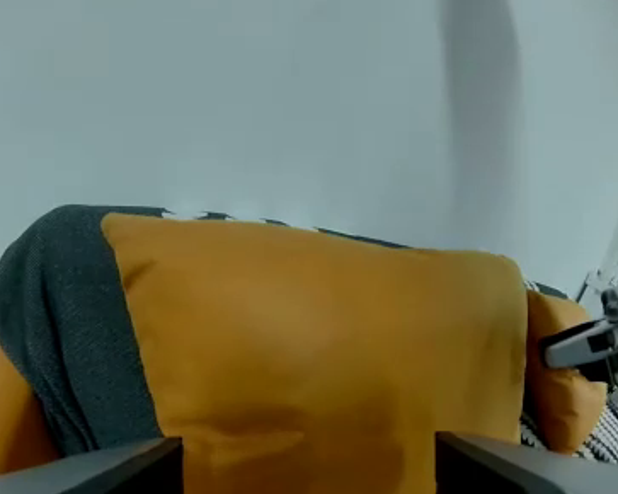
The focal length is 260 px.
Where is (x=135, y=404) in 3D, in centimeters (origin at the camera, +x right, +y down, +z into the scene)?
(-16.6, 13.5, 18.4)

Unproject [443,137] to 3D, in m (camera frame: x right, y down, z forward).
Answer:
(0.210, -0.186, 0.389)

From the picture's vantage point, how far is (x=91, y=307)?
0.188 m

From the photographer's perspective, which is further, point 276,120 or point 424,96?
point 424,96

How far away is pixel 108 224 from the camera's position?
172 millimetres

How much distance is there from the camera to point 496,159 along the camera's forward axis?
17.35 inches

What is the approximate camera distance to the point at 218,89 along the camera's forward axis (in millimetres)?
278

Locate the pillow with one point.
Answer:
[309,399]

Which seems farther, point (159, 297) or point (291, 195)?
point (291, 195)

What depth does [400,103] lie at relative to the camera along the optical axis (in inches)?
13.83

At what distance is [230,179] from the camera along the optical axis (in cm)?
30.9

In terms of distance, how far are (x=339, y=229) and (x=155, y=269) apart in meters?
0.267

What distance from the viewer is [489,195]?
461 millimetres

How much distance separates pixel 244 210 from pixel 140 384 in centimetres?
22.4

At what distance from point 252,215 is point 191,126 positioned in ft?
0.408

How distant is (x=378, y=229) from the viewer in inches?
15.64

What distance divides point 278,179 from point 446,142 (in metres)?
0.281

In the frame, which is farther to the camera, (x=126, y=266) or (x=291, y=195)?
(x=291, y=195)
